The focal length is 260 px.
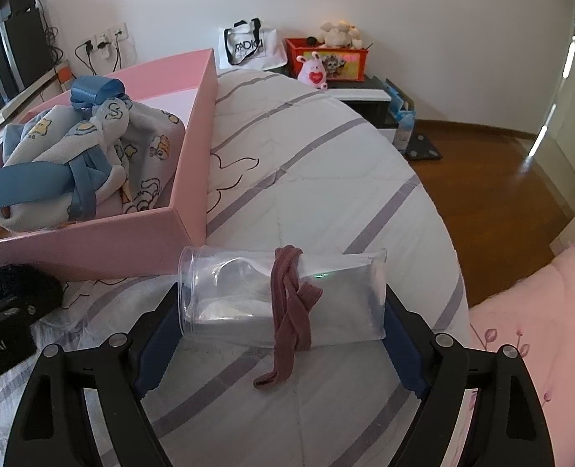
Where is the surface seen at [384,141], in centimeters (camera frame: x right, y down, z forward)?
(8.2, -7.6, 19.6)

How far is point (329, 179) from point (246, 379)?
0.125 meters

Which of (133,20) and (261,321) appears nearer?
(261,321)

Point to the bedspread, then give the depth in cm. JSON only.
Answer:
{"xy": [324, 182], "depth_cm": 16.0}

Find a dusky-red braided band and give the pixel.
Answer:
[292,308]

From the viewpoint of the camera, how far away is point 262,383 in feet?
0.307

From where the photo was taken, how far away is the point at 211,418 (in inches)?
3.25

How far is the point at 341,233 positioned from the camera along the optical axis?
5.44 inches

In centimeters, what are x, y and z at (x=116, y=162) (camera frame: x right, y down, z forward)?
(-8.4, -3.4, 10.4)

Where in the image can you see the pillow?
(555, 326)

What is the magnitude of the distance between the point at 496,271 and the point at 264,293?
1.343 m

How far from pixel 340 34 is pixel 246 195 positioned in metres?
1.124

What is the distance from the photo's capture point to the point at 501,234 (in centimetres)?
106.6

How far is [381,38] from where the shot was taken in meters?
1.018

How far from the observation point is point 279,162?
0.564ft

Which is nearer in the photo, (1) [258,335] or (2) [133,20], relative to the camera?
(1) [258,335]

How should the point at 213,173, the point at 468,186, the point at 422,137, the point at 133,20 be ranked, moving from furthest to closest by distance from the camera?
the point at 422,137, the point at 468,186, the point at 133,20, the point at 213,173

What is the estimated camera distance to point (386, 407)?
0.085 m

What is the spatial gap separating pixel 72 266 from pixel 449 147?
6.445 ft

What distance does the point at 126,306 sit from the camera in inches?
4.33
